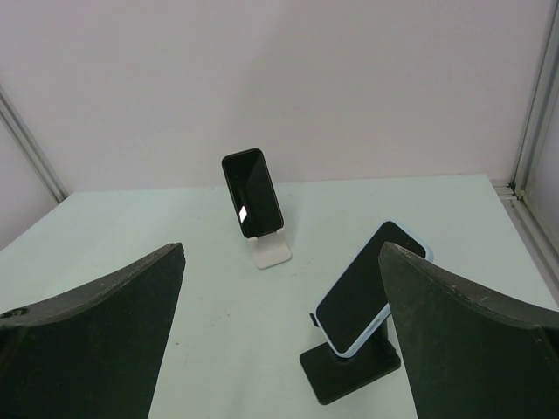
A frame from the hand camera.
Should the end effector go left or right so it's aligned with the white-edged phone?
Right

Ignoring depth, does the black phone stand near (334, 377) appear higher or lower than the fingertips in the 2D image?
Lower

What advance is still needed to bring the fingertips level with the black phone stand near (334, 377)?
2.4 cm

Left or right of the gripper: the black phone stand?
Right

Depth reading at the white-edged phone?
36.5 cm

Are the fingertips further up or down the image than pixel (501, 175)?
Down

